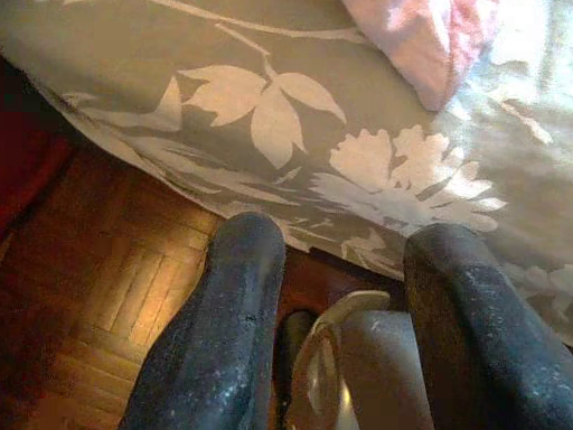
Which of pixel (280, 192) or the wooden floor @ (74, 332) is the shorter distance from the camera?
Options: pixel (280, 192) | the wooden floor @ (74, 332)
pixel (280, 192)
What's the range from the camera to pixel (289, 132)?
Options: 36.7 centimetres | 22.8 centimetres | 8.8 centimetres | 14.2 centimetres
22.8 centimetres
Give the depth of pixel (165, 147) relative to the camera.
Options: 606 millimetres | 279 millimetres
279 millimetres
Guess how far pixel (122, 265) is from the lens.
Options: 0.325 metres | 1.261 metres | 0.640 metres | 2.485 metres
0.640 metres
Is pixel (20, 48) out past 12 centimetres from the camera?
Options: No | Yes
Yes
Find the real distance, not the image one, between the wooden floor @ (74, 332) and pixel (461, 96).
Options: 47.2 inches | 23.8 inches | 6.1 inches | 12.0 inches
23.8 inches
